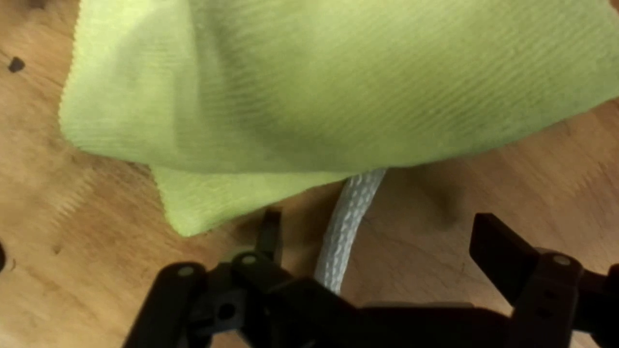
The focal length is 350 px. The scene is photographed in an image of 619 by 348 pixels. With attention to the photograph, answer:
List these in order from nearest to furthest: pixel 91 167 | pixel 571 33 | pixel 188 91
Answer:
pixel 571 33 → pixel 188 91 → pixel 91 167

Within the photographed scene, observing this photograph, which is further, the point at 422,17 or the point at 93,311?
the point at 93,311

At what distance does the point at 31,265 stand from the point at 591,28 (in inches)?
8.57

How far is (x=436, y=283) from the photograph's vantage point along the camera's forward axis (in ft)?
0.576

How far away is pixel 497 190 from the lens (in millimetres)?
164

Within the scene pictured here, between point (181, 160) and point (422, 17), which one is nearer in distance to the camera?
point (422, 17)

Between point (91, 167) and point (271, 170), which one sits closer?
point (271, 170)

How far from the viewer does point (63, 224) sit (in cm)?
15.7

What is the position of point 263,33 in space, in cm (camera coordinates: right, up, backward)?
(-1.1, 3.4, -8.4)

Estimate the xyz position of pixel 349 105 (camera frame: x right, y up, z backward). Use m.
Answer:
(0.010, 0.018, -0.088)

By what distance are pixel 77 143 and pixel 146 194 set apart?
4.4 cm

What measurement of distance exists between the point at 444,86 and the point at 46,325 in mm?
202

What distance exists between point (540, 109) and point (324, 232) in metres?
0.103

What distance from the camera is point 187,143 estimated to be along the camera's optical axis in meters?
0.105

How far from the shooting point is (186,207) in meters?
0.136

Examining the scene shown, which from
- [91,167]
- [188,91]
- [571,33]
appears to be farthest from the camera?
[91,167]

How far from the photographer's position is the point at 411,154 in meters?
0.097

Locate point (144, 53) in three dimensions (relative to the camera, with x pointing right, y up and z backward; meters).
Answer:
(-0.048, 0.035, -0.102)

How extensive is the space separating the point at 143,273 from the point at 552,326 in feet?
0.517

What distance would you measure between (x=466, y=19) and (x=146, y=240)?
5.95 inches

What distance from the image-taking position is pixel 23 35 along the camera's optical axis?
135 millimetres

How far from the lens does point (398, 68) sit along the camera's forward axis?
0.084 meters

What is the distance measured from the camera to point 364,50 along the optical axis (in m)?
0.085
